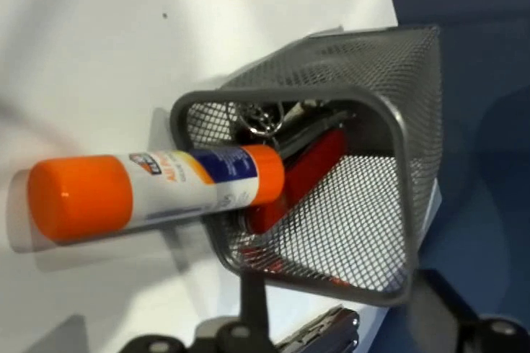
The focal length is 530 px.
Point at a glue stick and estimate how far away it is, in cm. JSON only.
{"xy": [97, 194], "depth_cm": 16.2}
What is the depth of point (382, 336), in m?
0.452
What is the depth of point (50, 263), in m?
0.193
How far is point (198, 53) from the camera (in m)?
0.226
